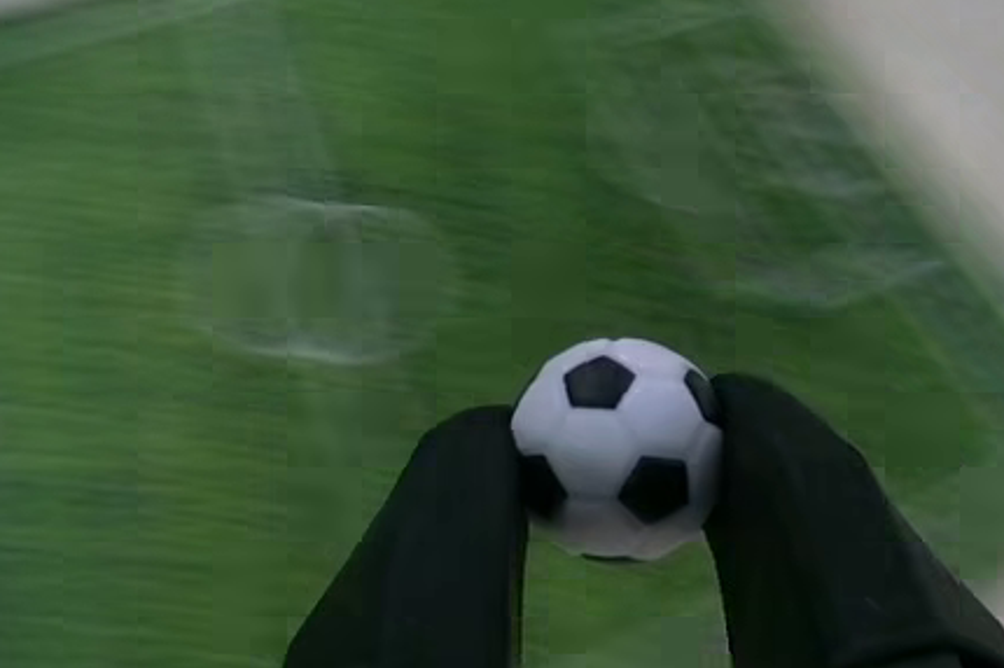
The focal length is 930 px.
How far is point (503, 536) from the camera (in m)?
0.073
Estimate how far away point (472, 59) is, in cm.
21.0
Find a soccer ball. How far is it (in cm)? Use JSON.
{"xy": [619, 449], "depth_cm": 8.7}
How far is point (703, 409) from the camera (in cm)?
9.1
